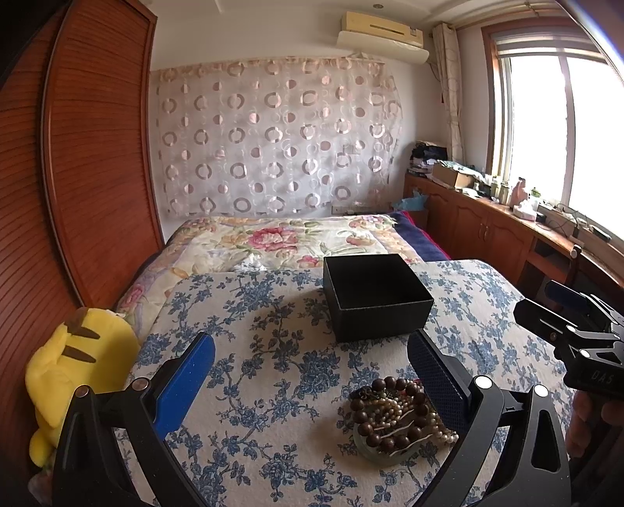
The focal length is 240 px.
[INFO] the point at <216, 87> compared to the point at <511, 222>, nearer: the point at <511, 222>
[INFO] the point at <446, 103> distance from lens: 158.1 cm
[INFO] distance between the point at <216, 412> and the point at <373, 260>: 31.2 cm
[INFO] the point at <216, 412> z distance from camera: 20.2 cm
[INFO] spatial distance the point at <497, 275> to the point at <216, 87>: 227.4 cm
[INFO] measured depth of the point at <497, 275>: 42.3 cm
[INFO] farther from lens, the point at <373, 260> or the point at <435, 226>: the point at <435, 226>
